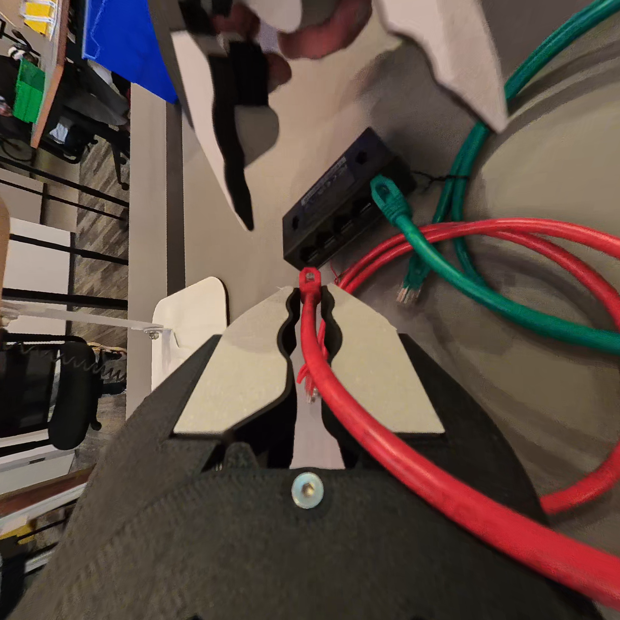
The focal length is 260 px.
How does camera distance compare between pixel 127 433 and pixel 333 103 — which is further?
pixel 333 103

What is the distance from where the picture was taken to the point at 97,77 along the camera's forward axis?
2064 mm

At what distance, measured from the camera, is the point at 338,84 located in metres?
0.20

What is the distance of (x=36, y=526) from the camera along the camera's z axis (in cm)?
294.9

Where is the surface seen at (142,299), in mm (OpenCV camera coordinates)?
(-257, -16, 398)

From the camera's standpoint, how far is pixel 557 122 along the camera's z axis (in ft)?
0.41

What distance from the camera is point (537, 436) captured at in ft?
0.39

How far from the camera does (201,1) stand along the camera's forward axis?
121 millimetres

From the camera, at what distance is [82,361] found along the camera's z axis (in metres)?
1.18

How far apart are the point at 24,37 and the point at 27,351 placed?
213.5 centimetres

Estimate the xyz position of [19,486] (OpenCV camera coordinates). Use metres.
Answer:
(-2.797, 1.701, 2.507)

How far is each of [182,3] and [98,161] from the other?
4851mm

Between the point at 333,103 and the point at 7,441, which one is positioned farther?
the point at 7,441

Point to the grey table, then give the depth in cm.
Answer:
[214, 255], 28.8 cm

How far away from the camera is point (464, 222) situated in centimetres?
12.8

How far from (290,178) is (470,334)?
187mm

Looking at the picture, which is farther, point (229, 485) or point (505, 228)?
point (505, 228)
